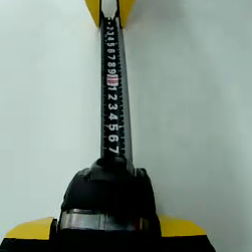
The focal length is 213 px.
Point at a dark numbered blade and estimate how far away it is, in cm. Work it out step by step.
Pixel: (113, 92)
Opposite edges: (101, 90), (126, 89)
Size in pixels = √((126 - 101)² + (90 - 89)²) = 25 px
Real size ≈ 2.3 cm
Distance = focal length · real size / size in pixels = 213 · 2.3 / 25 = 19.6 cm
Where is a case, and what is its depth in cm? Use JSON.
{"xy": [107, 232], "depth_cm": 7.9}
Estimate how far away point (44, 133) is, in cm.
19.6
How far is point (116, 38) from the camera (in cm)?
23.3
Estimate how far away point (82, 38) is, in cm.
25.8
